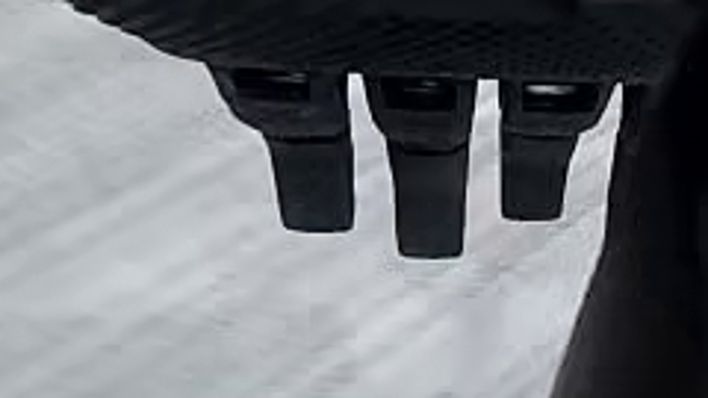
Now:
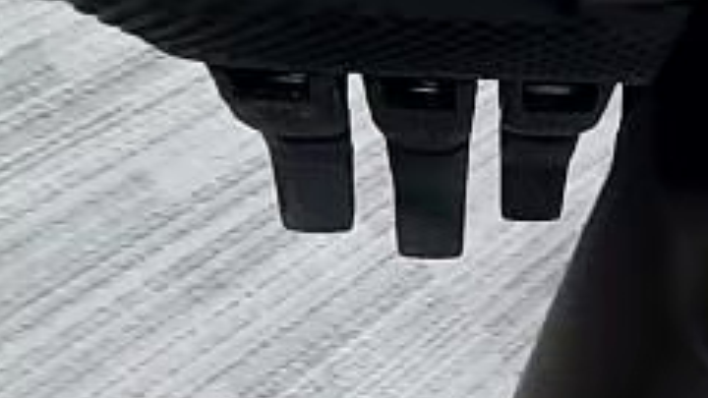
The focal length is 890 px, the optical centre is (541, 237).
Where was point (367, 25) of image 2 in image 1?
on the gripper
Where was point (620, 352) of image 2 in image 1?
on the gripper
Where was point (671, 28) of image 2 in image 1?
on the gripper
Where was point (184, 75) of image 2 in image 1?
out of view
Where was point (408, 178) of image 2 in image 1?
on the gripper
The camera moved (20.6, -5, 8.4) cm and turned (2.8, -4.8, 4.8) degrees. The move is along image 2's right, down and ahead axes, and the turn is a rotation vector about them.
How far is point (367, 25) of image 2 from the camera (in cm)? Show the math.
Match in image 1: it moves with the camera, so can't triangulate
Estimated depth ~ 7.8 cm
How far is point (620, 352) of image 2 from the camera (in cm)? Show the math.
Match in image 1: it moves with the camera, so can't triangulate
Estimated depth ~ 7.4 cm
